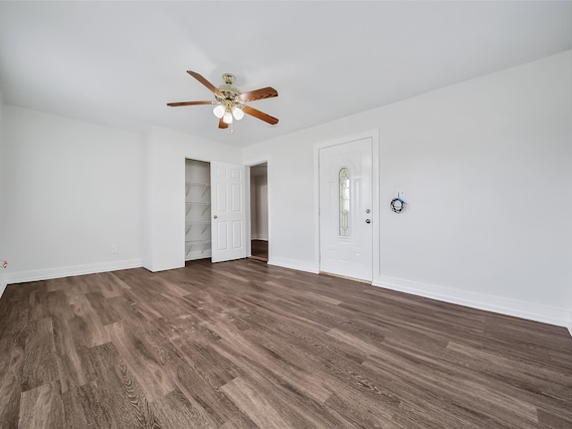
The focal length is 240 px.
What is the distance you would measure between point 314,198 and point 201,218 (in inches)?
104

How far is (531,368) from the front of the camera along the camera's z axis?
153 centimetres

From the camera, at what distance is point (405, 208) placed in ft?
9.84

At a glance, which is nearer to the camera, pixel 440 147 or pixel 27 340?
pixel 27 340

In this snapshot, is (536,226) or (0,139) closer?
(536,226)

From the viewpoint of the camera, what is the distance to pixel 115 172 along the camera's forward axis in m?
4.12

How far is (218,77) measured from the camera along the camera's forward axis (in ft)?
8.21

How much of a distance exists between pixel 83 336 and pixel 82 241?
257cm

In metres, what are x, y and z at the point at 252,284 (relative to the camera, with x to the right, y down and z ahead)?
(-0.45, 0.95, 3.28)

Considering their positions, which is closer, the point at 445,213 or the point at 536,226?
the point at 536,226

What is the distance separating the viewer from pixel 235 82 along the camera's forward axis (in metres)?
2.58

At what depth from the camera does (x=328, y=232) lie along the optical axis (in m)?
3.81

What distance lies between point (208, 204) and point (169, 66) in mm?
3268

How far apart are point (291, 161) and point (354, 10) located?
268 centimetres

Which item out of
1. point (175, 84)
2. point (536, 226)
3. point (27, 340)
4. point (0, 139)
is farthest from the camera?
point (0, 139)

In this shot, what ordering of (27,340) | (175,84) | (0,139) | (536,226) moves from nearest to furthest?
(27,340) < (536,226) < (175,84) < (0,139)

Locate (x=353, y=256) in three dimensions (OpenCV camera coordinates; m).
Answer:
(0.98, 0.61, 3.52)

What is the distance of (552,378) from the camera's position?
1436 mm

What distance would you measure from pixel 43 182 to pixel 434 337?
17.0ft

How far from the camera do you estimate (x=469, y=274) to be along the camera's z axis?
2.55m

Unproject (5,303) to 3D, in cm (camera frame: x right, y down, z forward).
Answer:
(-297, 95, 258)

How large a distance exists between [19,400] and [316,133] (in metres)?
3.99

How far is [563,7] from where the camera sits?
5.53 ft
